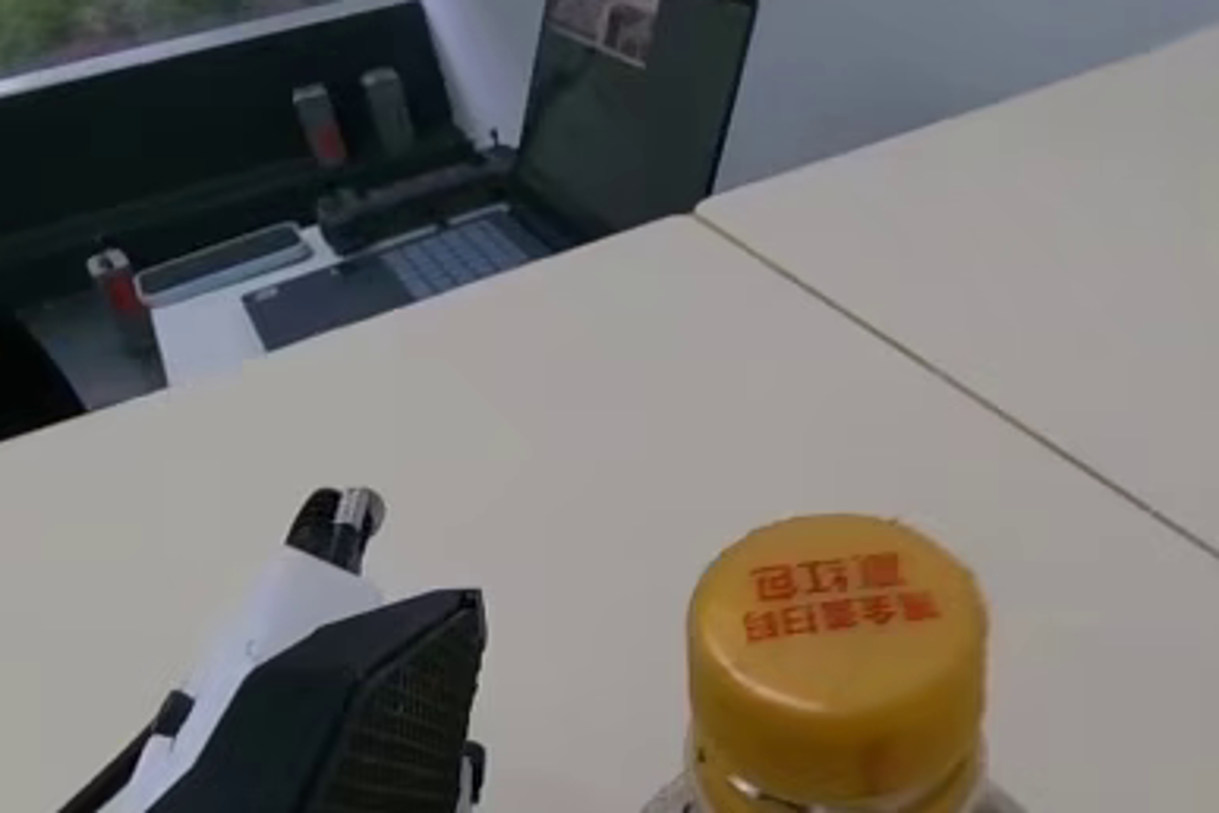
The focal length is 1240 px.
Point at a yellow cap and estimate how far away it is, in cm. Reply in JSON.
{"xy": [833, 622], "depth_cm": 10.4}
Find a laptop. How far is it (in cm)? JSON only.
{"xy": [637, 67], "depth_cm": 89.7}
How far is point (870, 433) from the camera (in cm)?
44.1
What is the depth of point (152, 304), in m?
0.97
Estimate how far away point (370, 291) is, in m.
0.93
